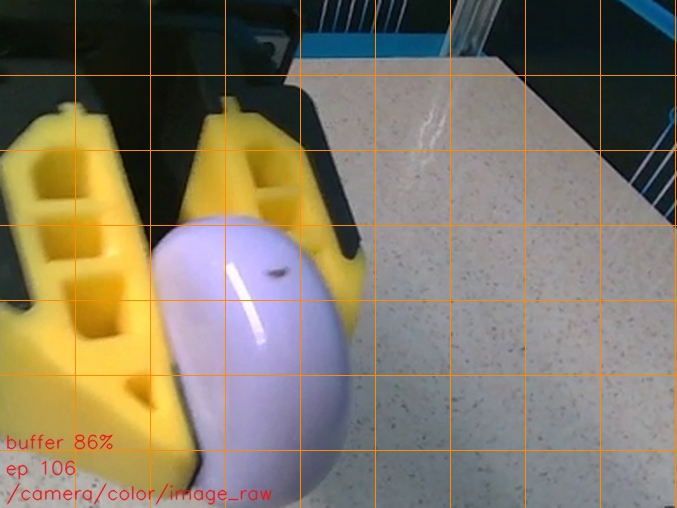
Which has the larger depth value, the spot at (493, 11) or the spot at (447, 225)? spot at (493, 11)
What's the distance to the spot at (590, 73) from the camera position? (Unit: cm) 79.1
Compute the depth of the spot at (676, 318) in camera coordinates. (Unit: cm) 59.8
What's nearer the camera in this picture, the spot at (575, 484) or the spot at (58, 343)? spot at (58, 343)
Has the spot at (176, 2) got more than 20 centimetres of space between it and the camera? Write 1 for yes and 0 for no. 0
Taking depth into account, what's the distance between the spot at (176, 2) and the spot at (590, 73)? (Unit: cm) 72.6
